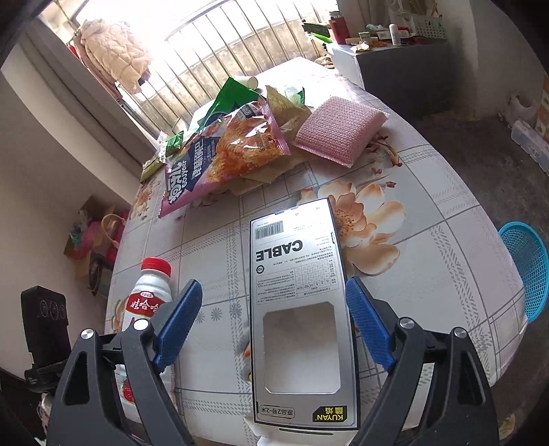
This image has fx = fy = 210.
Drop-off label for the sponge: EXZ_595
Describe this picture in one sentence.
A gripper with dark jaws is over a tiled, flower-patterned table that holds a black-framed box, a red and white bottle, a pink sponge and some wrappers, near a barred window.
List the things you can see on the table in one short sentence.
A black-framed box with a label, a red and white bottle, a pink sponge and some snack wrappers.
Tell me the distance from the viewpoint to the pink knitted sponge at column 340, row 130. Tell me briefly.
Looks like 20.6cm.
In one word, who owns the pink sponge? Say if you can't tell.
Unknown
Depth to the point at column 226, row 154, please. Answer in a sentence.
I'd estimate 25.2cm.
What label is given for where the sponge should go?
The label is EXZ_595.
